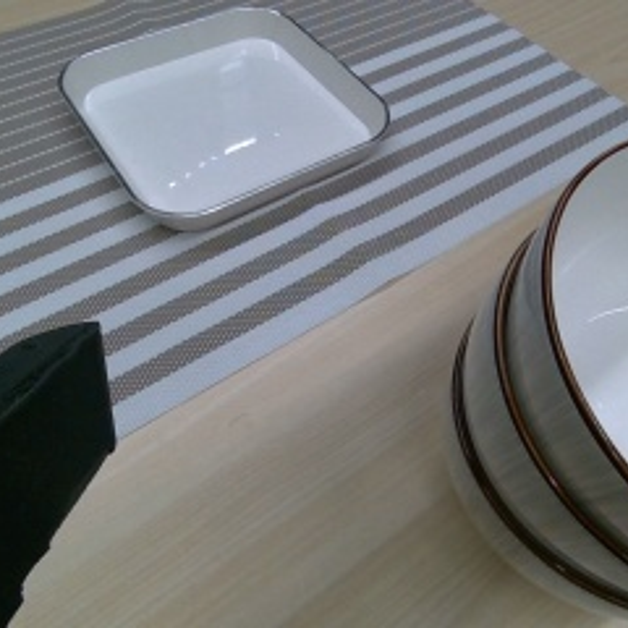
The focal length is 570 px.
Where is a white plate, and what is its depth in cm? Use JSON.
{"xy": [226, 111], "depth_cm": 33.7}
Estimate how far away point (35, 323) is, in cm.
25.2
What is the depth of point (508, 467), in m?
0.144
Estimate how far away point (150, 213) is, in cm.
27.2
